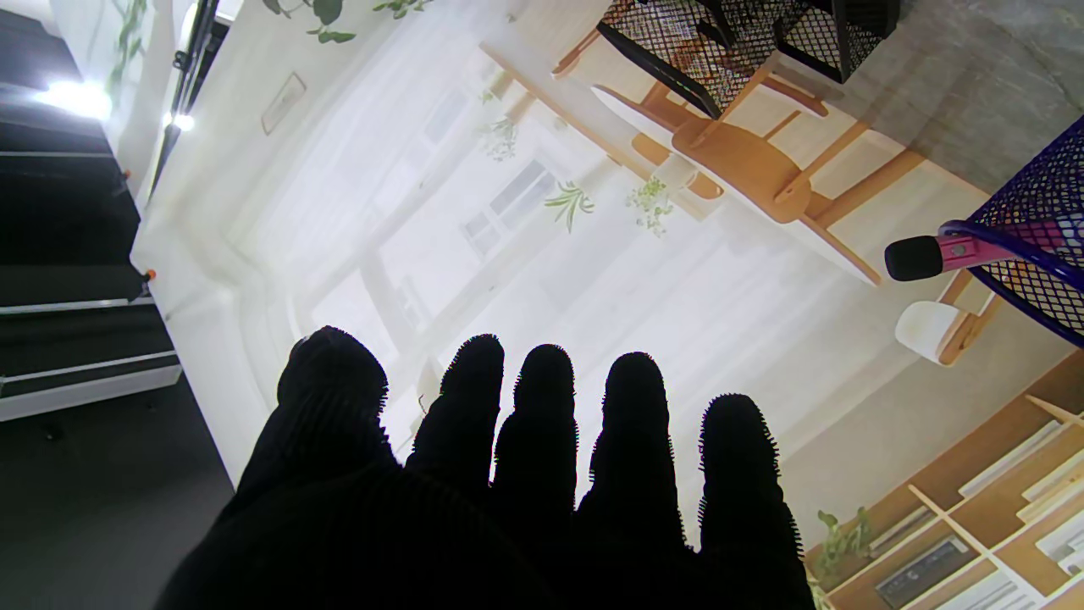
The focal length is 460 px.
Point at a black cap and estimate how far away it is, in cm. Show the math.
Location: (912, 255)
Edges: (909, 238), (917, 278)
Size in the image = sqrt((917 - 909)**2 + (278 - 238)**2) = 41 px
Real size ~ 1.6 cm
Distance = focal length * real size / size in the image = 460 * 1.6 / 41 = 18.0 cm
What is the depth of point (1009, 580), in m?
0.34
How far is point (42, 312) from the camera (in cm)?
267.2
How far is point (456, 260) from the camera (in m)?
0.67
